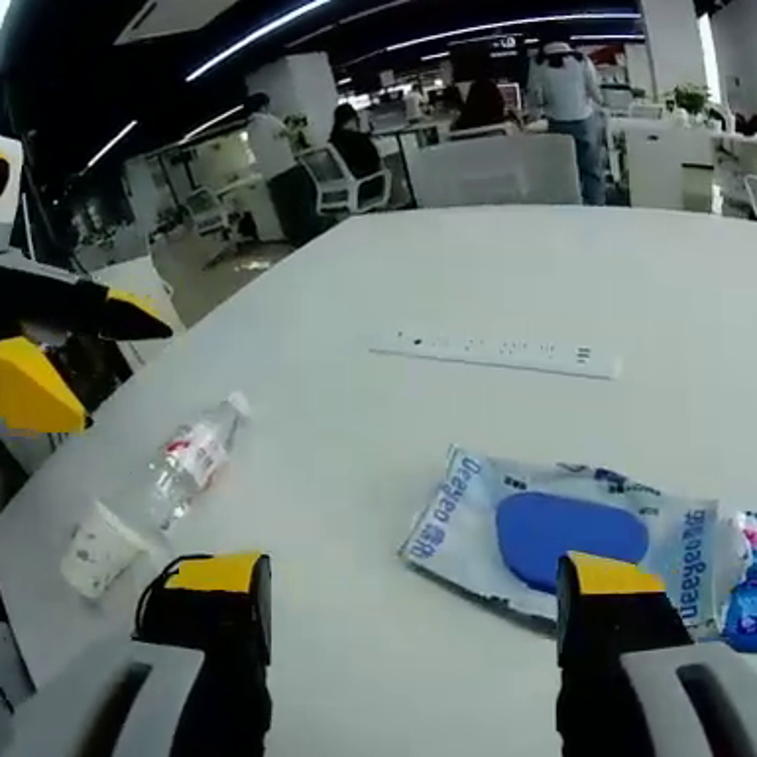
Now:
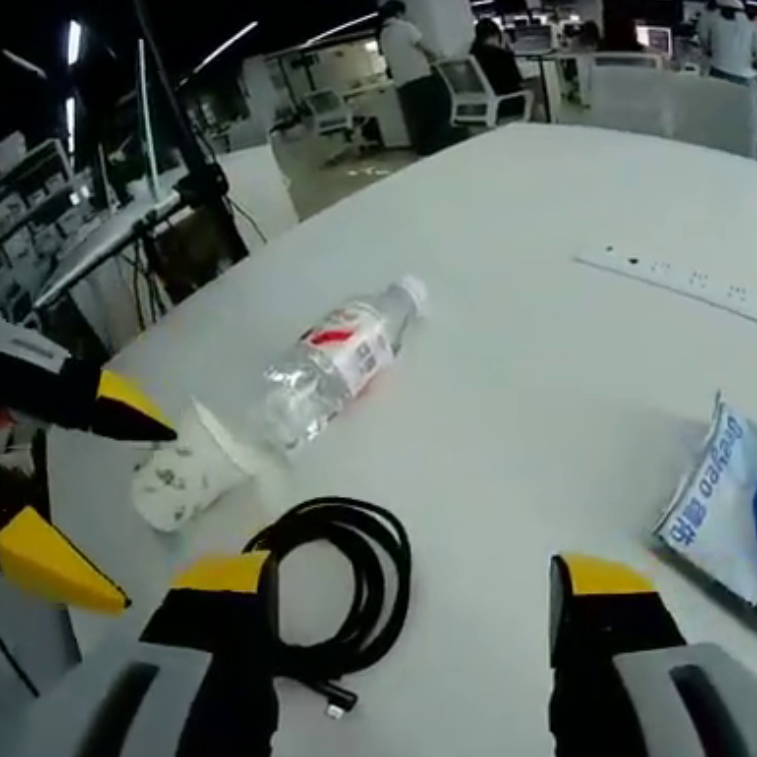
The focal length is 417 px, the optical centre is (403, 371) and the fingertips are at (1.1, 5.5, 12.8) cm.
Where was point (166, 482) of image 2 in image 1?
[83, 559]
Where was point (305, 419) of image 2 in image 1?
[171, 507]
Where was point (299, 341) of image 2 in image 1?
[161, 448]
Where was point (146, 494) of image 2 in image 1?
[71, 568]
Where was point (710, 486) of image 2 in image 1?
[446, 513]
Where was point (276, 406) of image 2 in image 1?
[150, 499]
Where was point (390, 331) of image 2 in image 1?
[221, 435]
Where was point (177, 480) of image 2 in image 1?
[91, 557]
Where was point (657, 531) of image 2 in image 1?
[401, 552]
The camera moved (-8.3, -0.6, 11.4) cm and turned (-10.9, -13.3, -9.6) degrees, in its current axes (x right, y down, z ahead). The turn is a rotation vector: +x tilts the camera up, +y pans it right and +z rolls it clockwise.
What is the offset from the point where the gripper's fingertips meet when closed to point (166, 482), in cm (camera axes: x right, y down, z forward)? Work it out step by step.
Same point in image 1: (83, 559)
Lens distortion: too large to triangulate
Estimated depth: about 23.2 cm
Right of the camera: about -15.5 cm
Down from the camera: about 7.2 cm
Offset = (right, down, depth) - fingertips = (-15.5, 7.2, 23.2) - (1.1, 5.5, 12.8) = (-16.6, 1.7, 10.4) cm
Between the fingers? no
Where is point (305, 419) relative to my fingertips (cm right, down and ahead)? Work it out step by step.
Same point in image 1: (171, 507)
Lens distortion: too large to triangulate
Estimated depth: about 27.8 cm
Right of the camera: about -6.7 cm
Down from the camera: about 3.3 cm
Offset = (right, down, depth) - fingertips = (-6.7, 3.3, 27.8) - (1.1, 5.5, 12.8) = (-7.8, -2.2, 15.0) cm
Between the fingers? no
